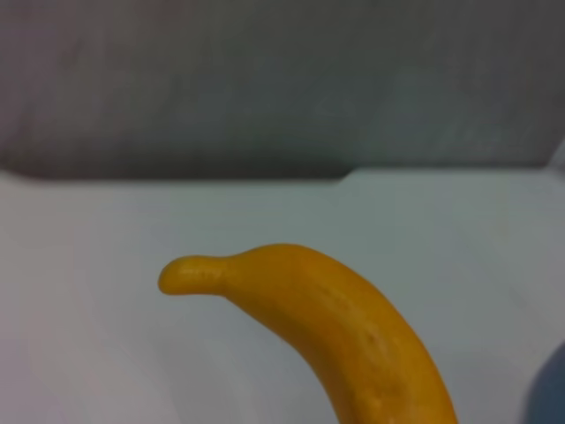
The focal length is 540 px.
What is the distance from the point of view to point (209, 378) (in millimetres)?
336

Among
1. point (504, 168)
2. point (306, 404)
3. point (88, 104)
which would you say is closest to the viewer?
point (306, 404)

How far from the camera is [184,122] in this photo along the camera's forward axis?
19.11 inches

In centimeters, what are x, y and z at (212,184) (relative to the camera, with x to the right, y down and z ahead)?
(-6.3, -3.0, 52.6)

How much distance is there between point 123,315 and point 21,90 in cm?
19.5

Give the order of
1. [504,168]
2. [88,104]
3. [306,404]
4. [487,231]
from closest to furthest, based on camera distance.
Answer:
[306,404]
[88,104]
[487,231]
[504,168]

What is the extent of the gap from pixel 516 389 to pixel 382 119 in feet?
0.965

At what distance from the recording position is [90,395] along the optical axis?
0.304m

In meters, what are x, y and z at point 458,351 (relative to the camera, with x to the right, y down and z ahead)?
(0.142, 0.107, 0.424)

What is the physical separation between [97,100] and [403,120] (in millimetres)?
318

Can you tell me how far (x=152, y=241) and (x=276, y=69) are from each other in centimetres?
19.2

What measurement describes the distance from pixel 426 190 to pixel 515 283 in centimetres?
15.5

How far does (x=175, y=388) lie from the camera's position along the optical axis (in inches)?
12.75

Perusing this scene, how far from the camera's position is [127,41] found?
0.421 metres

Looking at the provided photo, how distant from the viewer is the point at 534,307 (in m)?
0.503

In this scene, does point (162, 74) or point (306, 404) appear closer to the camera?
point (306, 404)

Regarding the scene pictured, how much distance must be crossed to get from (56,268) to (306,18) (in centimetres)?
28.8

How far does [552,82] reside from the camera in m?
0.641

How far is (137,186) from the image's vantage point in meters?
0.478

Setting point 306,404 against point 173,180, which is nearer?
point 306,404

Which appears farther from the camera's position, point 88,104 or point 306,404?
point 88,104

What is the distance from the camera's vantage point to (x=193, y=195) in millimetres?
489

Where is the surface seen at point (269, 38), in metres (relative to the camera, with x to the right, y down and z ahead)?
(-0.006, -0.152, 0.465)
